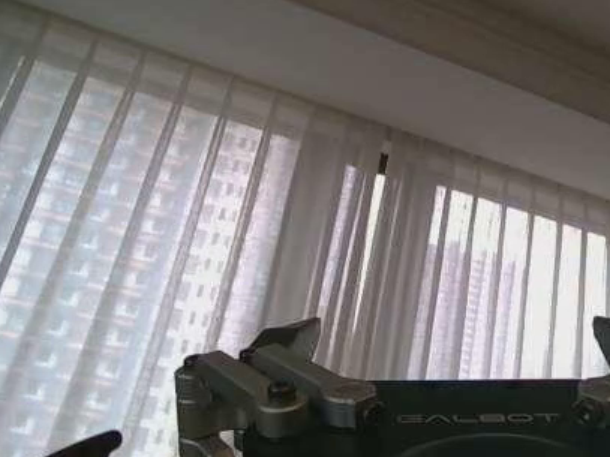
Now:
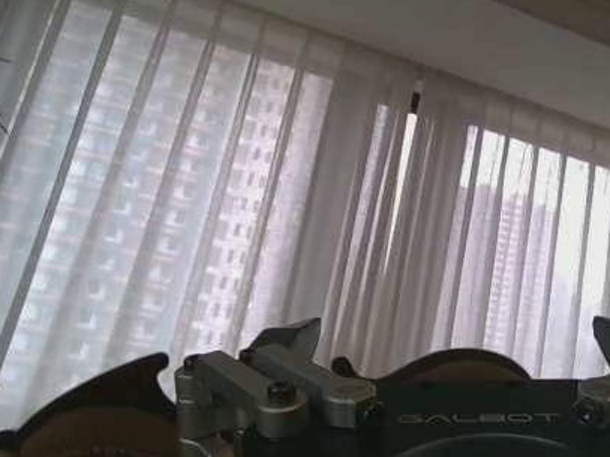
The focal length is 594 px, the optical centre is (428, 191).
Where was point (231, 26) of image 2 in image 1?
[198, 88]
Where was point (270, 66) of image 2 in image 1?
[237, 127]
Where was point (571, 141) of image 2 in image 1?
[539, 200]
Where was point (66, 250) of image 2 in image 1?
[16, 316]
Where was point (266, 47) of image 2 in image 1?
[233, 108]
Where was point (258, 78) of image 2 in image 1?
[225, 138]
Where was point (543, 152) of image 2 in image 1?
[510, 211]
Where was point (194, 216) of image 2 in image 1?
[155, 278]
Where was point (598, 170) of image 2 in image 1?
[566, 228]
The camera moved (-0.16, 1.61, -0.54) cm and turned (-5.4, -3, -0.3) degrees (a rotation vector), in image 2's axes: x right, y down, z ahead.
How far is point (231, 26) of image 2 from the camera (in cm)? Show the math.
Match in image 1: (198, 88)
Lens distortion: small
Corrected for the turn = (198, 88) rotated by (5.4, 3, 0.3) degrees = (229, 31)
Shift in y = 31 - 26 = 5 px, too small to triangulate
Estimated depth ≈ 252.9 cm
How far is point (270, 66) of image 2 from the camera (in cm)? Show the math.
Match in image 1: (237, 127)
Lens distortion: small
Corrected for the turn = (237, 127) rotated by (5.4, 3, 0.3) degrees = (269, 70)
Shift in y = 70 - 66 = 4 px, too small to triangulate
Estimated depth ≈ 256.6 cm
